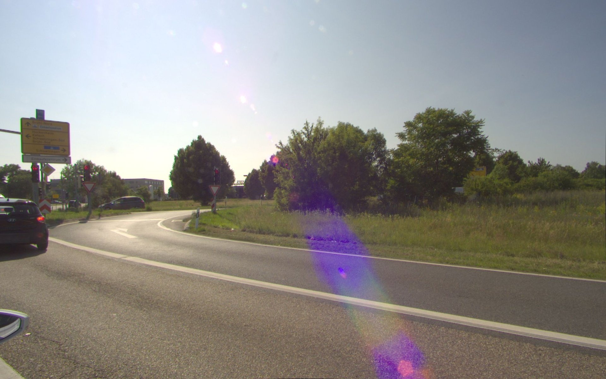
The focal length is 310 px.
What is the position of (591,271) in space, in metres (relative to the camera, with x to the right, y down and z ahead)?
(6.09, 1.55, 6.55)

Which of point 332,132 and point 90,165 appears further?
point 90,165

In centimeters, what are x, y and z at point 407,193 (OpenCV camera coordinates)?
(907, -15, 2703)

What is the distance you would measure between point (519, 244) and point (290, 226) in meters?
7.99

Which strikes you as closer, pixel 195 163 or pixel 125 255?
pixel 125 255

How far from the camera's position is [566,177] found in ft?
151

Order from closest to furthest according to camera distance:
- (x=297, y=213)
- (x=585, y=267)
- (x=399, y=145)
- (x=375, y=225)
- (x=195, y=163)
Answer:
(x=585, y=267) < (x=375, y=225) < (x=297, y=213) < (x=399, y=145) < (x=195, y=163)

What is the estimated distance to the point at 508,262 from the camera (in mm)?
7342

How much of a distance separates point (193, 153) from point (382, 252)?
43.4 metres

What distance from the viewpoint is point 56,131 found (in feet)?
69.2

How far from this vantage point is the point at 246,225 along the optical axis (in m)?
14.2

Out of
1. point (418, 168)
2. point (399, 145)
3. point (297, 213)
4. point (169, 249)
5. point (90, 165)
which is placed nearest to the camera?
point (169, 249)

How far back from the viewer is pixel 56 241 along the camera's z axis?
10.7 m

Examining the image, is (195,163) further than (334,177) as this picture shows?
Yes

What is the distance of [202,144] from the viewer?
48.8 metres

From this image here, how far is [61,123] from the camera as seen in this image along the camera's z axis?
21217 mm

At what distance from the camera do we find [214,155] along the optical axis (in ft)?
155

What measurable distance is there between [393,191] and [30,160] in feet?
95.4

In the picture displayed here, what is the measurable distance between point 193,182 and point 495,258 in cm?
4450

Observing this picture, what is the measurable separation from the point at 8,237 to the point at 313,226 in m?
10.2

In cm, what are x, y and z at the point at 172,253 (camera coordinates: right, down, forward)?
(-356, 151, 843)

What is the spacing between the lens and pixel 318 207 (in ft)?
68.0

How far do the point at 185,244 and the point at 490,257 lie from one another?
8.92 metres
